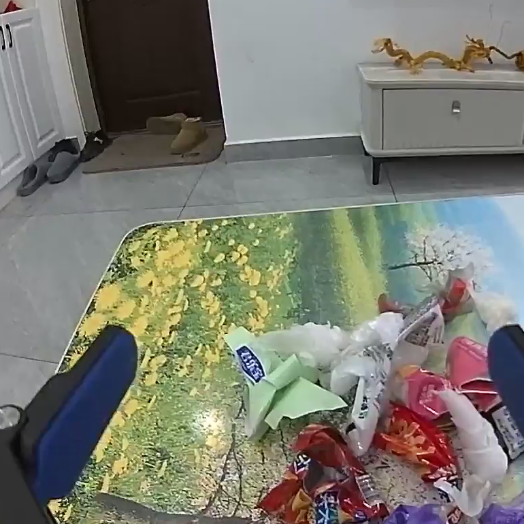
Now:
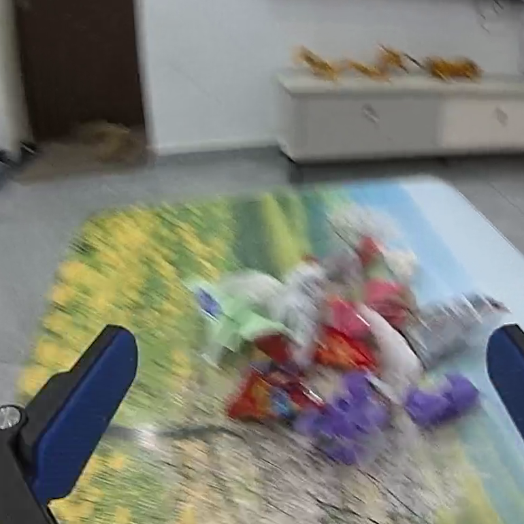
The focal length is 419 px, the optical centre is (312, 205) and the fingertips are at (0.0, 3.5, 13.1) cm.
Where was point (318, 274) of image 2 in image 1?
[390, 330]
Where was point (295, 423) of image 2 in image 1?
out of view
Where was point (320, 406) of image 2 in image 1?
[375, 515]
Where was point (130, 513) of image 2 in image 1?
out of view
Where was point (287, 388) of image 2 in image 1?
[335, 493]
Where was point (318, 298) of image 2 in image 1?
[385, 368]
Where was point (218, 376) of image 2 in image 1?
[254, 454]
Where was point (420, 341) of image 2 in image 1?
[511, 430]
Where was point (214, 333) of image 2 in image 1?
[252, 400]
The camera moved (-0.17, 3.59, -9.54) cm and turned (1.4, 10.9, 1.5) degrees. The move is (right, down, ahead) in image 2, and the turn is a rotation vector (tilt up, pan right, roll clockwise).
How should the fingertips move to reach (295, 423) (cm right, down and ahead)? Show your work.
In image 1: out of view, so can't triangulate
Depth ≈ 27.0 cm
Right of the camera ≈ -1.2 cm
Down from the camera ≈ 15.6 cm
Offset = (right, down, depth) − fingertips = (-1.2, 15.6, 27.0) − (0.0, 3.5, 13.1) = (-1.2, 12.1, 13.9) cm
Between the fingers? no
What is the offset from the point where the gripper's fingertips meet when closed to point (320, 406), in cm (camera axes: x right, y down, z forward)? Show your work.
In image 1: (375, 515)
Lens distortion: too large to triangulate
Depth ≈ 30.0 cm
Right of the camera ≈ 0.6 cm
Down from the camera ≈ 15.7 cm
Offset = (right, down, depth) − fingertips = (0.6, 15.7, 30.0) − (0.0, 3.5, 13.1) = (0.6, 12.2, 16.9) cm
Between the fingers? no
